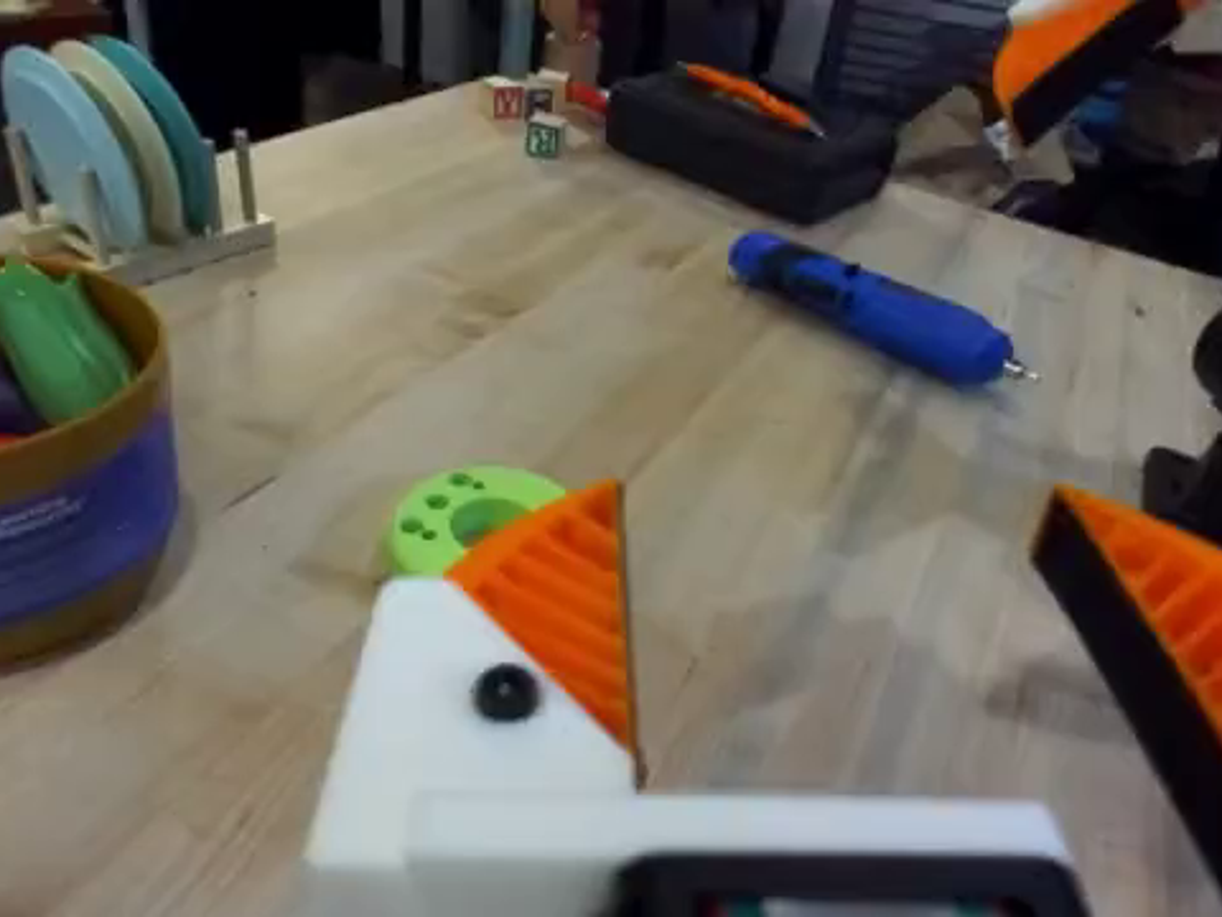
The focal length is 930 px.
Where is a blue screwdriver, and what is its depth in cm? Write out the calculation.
Position in the image: (922, 329)
Opposite edges: (734, 242), (1030, 378)
Span in the image = √((1030 − 734)² + (378 − 242)²) = 326 px
Real span ≈ 22.7 cm
Depth = focal length × real span ÷ span in the image = 930 × 22.7 ÷ 326 = 64.8 cm
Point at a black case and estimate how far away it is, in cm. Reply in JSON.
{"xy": [793, 174], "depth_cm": 77.5}
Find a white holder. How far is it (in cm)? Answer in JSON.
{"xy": [75, 238], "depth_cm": 56.0}
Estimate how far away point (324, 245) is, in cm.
62.8
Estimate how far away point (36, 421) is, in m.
0.348
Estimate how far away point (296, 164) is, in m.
0.738
